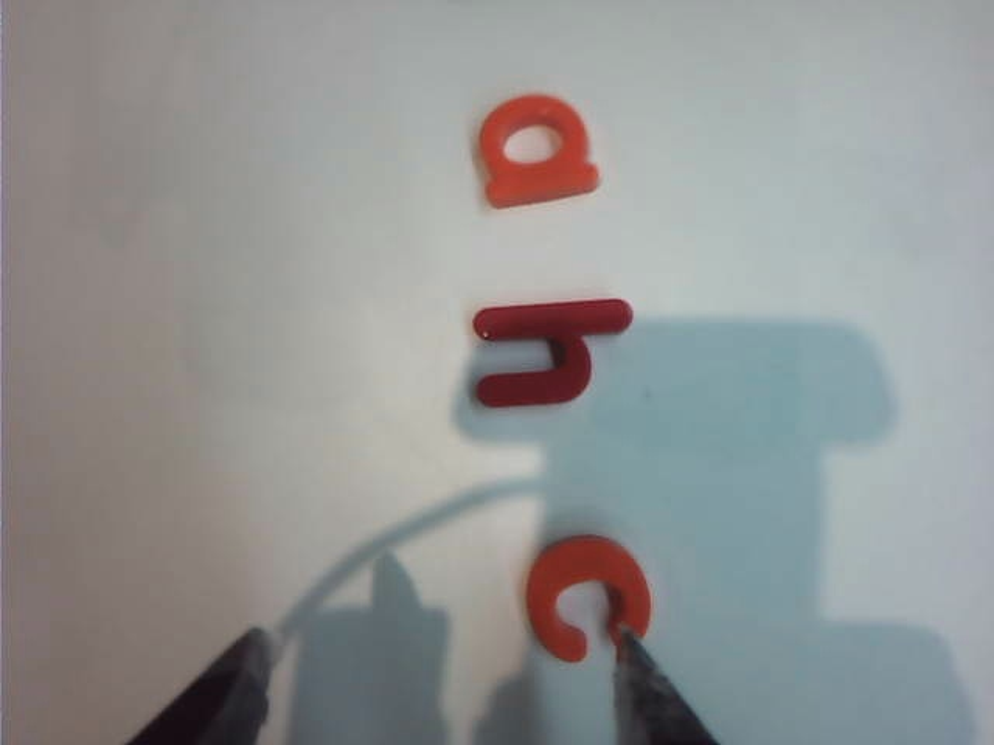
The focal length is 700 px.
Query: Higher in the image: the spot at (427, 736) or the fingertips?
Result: the fingertips
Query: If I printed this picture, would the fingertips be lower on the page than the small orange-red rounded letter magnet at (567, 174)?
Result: yes
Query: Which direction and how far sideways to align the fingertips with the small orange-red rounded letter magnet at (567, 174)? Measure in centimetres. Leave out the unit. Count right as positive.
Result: 2.0
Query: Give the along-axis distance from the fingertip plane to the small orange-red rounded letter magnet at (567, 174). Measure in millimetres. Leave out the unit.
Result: 82
